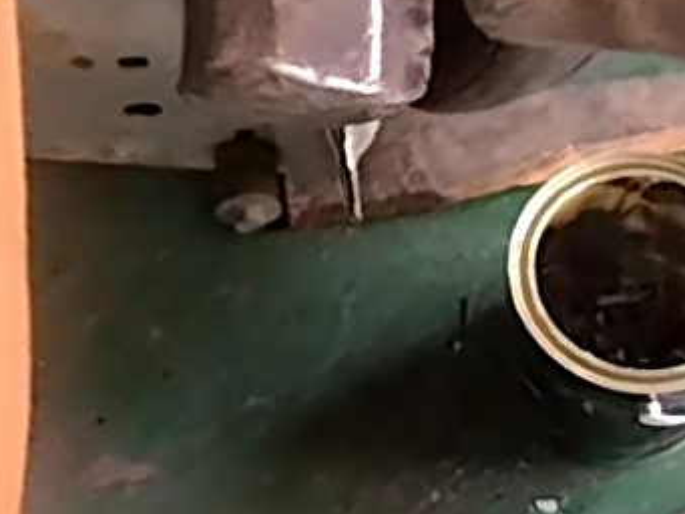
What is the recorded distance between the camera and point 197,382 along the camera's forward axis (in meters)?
0.92

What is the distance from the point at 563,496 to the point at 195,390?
270 millimetres

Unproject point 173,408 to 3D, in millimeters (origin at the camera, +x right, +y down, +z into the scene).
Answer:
(-117, 107, 919)

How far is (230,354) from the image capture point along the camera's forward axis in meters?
0.94

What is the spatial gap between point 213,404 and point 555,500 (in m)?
0.25

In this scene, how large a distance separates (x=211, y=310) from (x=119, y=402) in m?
0.09

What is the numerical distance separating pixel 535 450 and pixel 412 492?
0.298 feet

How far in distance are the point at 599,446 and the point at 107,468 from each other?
0.34m

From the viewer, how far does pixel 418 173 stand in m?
0.95

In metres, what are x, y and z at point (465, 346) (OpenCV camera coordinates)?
(0.089, 0.065, 0.922)

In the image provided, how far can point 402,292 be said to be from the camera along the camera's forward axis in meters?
0.95

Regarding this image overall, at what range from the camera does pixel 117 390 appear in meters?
0.93

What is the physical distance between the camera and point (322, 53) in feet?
0.76

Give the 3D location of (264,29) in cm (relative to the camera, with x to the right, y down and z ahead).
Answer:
(-1.3, -4.0, 23.0)

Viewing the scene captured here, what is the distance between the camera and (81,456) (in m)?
0.91

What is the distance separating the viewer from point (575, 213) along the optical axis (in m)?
0.88

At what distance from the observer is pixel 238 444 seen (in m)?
0.90
